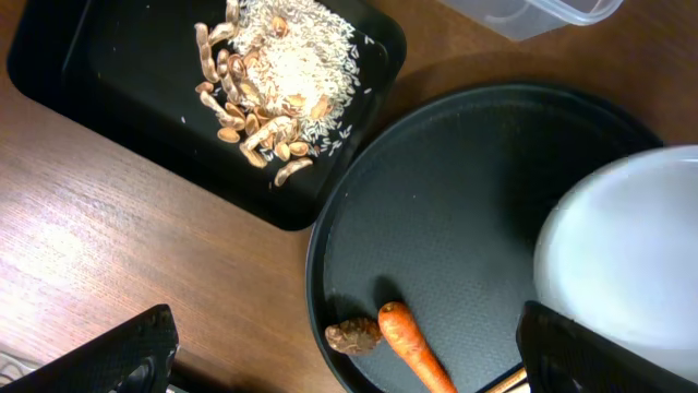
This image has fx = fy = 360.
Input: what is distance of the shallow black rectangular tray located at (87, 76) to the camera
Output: About 30.8 centimetres.
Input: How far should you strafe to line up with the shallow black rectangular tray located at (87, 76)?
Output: Left by 23.0 centimetres.
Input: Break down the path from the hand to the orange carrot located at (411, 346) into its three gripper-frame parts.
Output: Right by 5.8 centimetres, down by 19.6 centimetres, forward by 16.4 centimetres.
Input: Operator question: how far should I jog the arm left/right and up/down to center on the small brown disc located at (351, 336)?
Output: Right by 0.3 centimetres, down by 19.0 centimetres.
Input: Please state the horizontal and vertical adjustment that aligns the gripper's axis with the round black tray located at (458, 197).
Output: Right by 10.1 centimetres, down by 7.2 centimetres.
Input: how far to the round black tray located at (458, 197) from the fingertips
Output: About 25.7 centimetres.
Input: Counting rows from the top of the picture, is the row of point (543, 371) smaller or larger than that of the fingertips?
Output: Larger.
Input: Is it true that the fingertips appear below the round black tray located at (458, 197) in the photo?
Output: Yes.
